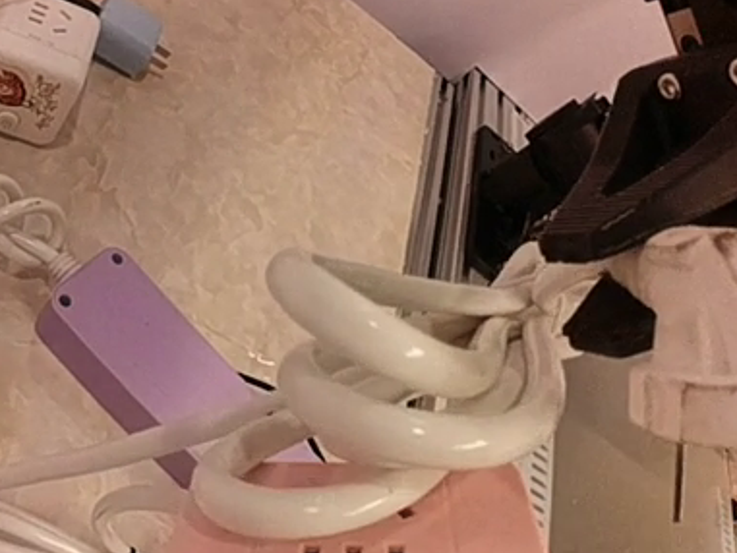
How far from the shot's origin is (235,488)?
3.75 inches

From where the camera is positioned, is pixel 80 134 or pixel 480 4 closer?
pixel 80 134

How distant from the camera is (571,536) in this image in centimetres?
48.6

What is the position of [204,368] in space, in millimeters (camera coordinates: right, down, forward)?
(-76, 42, 309)

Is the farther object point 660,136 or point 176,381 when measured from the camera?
point 176,381

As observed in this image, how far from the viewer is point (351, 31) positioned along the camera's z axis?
0.622 metres

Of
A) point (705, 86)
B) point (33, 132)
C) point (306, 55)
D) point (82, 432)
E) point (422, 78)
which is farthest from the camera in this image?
point (422, 78)

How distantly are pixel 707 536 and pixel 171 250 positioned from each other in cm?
63.5

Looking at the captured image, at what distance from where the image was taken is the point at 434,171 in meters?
0.600

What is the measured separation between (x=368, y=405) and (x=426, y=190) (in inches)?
19.47

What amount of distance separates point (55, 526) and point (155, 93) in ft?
0.914

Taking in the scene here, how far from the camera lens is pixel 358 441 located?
9.0 cm

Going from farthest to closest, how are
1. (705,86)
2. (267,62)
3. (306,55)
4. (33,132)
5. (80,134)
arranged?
(306,55), (267,62), (80,134), (33,132), (705,86)

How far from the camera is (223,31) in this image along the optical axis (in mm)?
491

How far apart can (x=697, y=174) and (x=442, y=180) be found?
19.50 inches

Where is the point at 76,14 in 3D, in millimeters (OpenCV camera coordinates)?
(-151, -139, 318)

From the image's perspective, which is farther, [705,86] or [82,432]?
[82,432]

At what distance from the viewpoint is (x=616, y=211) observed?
0.356 ft

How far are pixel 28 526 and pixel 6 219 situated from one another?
131 millimetres

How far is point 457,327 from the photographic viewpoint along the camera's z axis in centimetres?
11.1

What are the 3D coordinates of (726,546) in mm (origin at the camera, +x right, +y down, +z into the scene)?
(419, 306, 676)

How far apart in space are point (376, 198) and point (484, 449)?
435 millimetres

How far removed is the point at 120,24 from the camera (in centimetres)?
37.5
